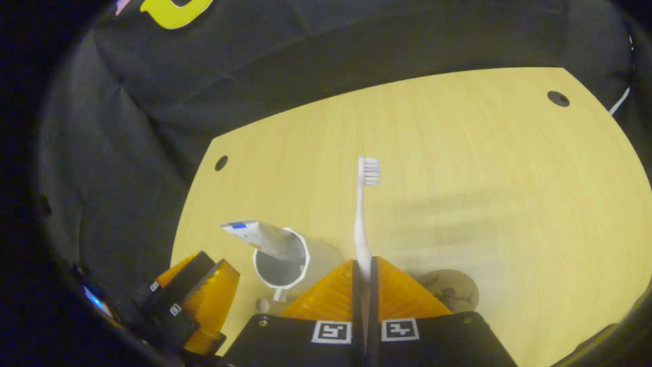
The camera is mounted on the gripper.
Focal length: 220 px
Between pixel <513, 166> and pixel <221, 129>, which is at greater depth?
pixel <221, 129>
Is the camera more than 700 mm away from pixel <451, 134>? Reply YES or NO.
NO
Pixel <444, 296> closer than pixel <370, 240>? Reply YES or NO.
YES
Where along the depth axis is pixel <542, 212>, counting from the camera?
190 mm
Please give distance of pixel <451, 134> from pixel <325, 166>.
250 mm
